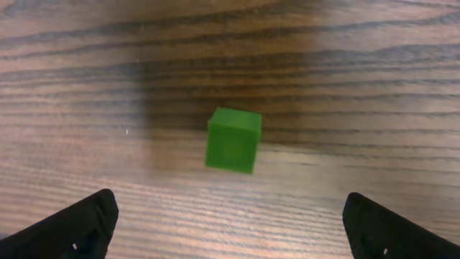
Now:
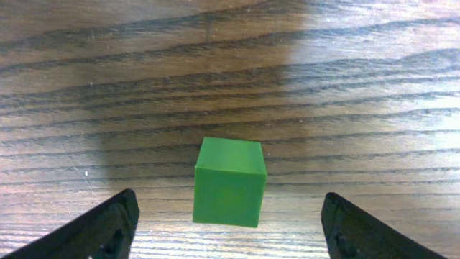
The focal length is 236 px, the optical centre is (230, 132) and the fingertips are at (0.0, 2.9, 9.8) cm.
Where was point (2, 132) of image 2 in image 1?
[72, 95]
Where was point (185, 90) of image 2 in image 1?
[206, 69]
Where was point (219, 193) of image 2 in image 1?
[224, 143]
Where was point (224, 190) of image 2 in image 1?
[228, 141]
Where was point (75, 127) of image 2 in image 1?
[123, 95]
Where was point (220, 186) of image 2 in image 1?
[225, 138]
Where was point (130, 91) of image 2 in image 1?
[165, 68]
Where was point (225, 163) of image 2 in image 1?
[230, 122]
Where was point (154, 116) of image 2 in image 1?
[182, 88]
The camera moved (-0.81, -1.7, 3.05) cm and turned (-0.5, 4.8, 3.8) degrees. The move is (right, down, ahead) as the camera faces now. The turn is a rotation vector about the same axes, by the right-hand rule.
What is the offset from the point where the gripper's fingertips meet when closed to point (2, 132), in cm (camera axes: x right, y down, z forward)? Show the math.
Match in image 1: (72, 95)
Lens distortion: small
Corrected for the turn = (72, 95) rotated by (0.5, -4.8, -3.8) degrees = (39, 102)
Parallax in x = 39 - 2 = 37 px
Pixels from centre = 39 - 230 = -191 px
Depth = (focal length * move right - pixels from centre * move ahead) / parallax = (236 * (-0.81) - (-191) * 3.05) / 37 = (-191.16 - (-582.55)) / 37 = 391.39 / 37 = 10.6 cm
Right of the camera ~ -10.4 cm
Down from the camera ~ 0.0 cm
Offset = (right, down, depth) - fingertips = (-10.4, 0.0, 10.6) - (0.0, 2.9, 9.8) = (-10.4, -2.9, 0.8) cm
Between the fingers? no
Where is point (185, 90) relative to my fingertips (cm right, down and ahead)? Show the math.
Match in image 1: (206, 69)
Lens distortion: small
Corrected for the turn = (206, 69) rotated by (0.5, -4.8, -3.8) degrees = (181, 68)
Parallax in y = 68 - 90 = -22 px
Pixels from centre = 68 - 132 = -64 px
Depth = (focal length * move down - pixels from centre * move ahead) / parallax = (236 * (-1.7) - (-64) * 3.05) / (-22) = (-401.2 - (-195.2)) / (-22) = -206 / (-22) = 9.4 cm
Right of the camera = (x - centre x) * depth / focal length = (185 - 230) * 9.4 / 236 = -1.8 cm
Down from the camera = (y - centre y) * depth / focal length = (90 - 132) * 9.4 / 236 = -1.7 cm
Offset = (right, down, depth) - fingertips = (-1.8, -1.7, 9.4) - (0.0, 2.9, 9.8) = (-1.8, -4.6, -0.4) cm
Between the fingers? no
